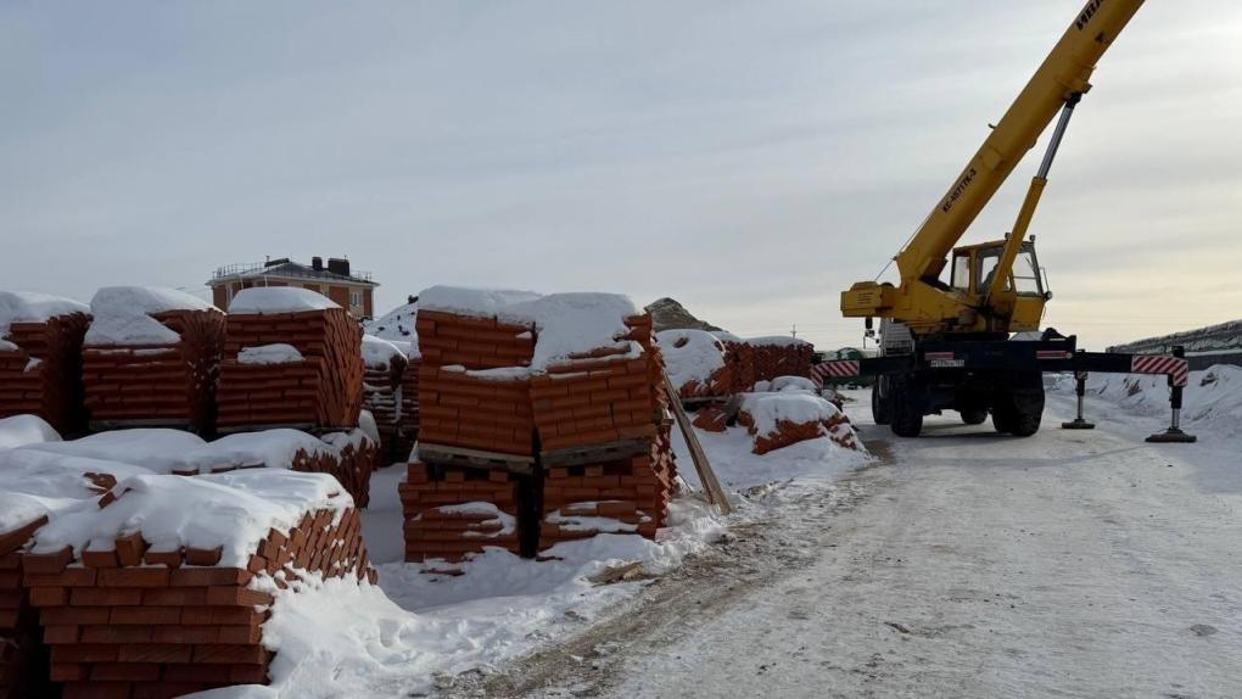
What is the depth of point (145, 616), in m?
4.062
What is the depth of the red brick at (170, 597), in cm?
404.7
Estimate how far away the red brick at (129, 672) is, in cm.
411.7
